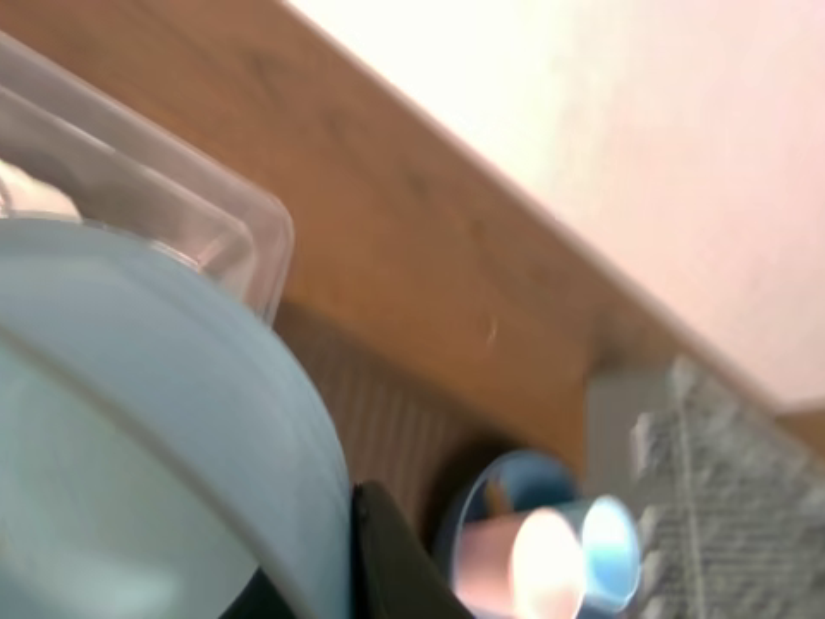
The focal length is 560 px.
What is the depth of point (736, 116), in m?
0.548
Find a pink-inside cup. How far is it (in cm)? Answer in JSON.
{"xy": [519, 578], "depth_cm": 37.0}
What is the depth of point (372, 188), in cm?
53.7
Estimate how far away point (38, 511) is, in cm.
12.0
